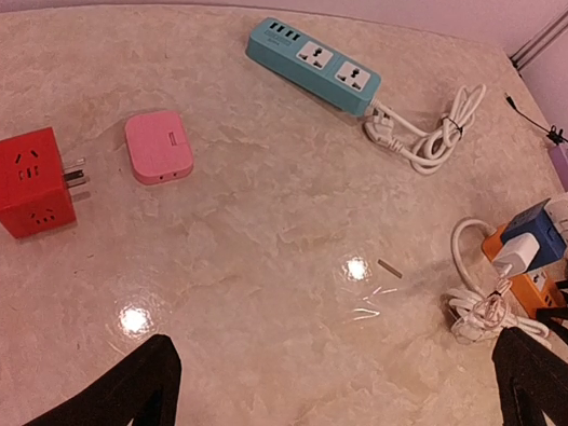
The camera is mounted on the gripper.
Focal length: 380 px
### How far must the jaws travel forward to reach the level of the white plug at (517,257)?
22.2 cm

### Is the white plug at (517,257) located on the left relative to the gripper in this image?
no

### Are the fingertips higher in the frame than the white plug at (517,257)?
no

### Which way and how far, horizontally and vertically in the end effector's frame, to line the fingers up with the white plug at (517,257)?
right: 19.7 cm, then down: 15.7 cm

